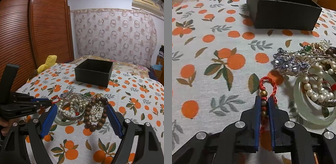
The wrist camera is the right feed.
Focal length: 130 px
- the open black box seen at (283, 8) distance from viewpoint (cm): 17.7
- pixel (229, 23)/pixel (301, 112) farther from lens: pixel (229, 23)
- depth of pixel (215, 27) (cm): 20.4
- deeper object, pixel (187, 7) vs pixel (173, 122): pixel (187, 7)
